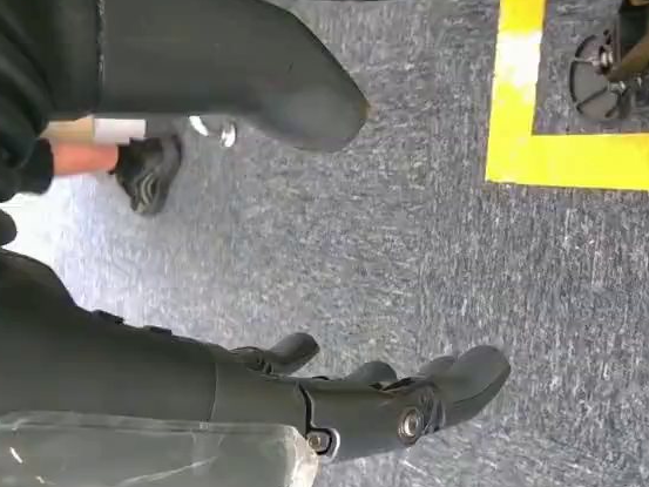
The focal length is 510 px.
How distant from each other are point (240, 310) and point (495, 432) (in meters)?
0.653

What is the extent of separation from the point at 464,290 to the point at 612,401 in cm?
23.8

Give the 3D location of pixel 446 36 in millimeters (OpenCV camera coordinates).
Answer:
(179, -301, 730)

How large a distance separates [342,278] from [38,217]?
6.493 feet

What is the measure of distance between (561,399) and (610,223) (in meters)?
0.229

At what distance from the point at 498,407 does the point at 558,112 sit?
401 millimetres

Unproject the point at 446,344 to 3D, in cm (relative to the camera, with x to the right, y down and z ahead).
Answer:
(18.3, 15.1, 74.3)

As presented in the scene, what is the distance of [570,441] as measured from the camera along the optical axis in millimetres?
602

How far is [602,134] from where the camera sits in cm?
57.0

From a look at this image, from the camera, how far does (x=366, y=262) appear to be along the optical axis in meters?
0.864

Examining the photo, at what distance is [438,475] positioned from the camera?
0.759 metres

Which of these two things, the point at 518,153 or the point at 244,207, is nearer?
the point at 518,153

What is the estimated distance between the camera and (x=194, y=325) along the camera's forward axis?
1.333m

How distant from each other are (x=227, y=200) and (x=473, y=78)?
2.205 ft

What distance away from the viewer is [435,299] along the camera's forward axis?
0.756 meters

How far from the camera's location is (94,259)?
1.870 meters

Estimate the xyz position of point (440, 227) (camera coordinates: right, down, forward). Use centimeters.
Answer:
(17.5, -2.4, 74.8)

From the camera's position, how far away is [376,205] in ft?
2.773

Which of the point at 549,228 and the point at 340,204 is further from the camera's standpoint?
the point at 340,204

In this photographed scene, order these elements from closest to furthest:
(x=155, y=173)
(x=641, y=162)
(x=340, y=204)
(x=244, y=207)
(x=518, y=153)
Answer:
(x=641, y=162) < (x=518, y=153) < (x=340, y=204) < (x=244, y=207) < (x=155, y=173)

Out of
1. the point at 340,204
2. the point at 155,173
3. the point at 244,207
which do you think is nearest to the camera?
the point at 340,204

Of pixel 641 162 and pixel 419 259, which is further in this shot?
pixel 419 259

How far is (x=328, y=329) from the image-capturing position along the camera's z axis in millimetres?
940
